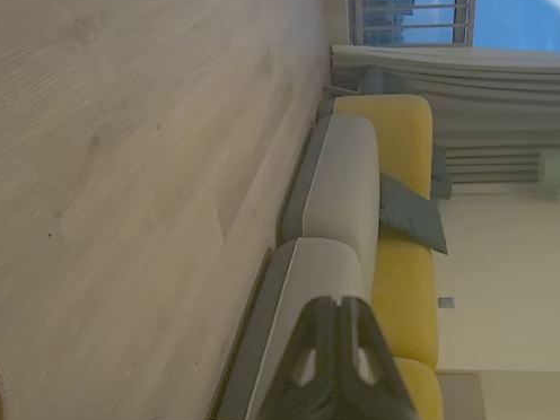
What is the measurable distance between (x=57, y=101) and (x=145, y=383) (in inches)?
21.85

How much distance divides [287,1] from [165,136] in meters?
1.549

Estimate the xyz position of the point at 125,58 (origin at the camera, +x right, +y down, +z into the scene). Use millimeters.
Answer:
(-279, -276, 1072)

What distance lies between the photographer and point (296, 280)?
1839mm

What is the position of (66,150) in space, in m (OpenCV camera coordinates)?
(-0.320, -0.088, 0.885)

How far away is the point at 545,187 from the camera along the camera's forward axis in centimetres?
401.9

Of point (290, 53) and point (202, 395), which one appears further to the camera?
point (290, 53)

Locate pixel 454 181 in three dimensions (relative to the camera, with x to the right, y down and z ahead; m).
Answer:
(1.403, -0.235, 4.354)

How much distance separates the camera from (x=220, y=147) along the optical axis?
1.598 metres

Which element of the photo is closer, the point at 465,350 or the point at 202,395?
the point at 202,395

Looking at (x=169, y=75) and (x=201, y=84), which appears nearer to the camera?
(x=169, y=75)

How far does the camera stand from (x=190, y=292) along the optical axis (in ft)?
4.390

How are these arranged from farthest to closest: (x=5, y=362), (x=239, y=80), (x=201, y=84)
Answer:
1. (x=239, y=80)
2. (x=201, y=84)
3. (x=5, y=362)

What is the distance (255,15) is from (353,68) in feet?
6.854

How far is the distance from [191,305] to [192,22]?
27.16 inches

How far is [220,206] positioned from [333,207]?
74.6 centimetres

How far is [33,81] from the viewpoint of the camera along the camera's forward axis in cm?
81.3

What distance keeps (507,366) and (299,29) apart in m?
2.023

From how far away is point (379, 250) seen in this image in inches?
117.21

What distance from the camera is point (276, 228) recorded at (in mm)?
2233

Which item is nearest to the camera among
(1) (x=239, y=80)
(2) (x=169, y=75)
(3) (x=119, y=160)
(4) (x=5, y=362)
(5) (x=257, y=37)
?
(4) (x=5, y=362)

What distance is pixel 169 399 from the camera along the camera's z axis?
1.195 m

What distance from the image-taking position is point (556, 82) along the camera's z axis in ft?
12.687
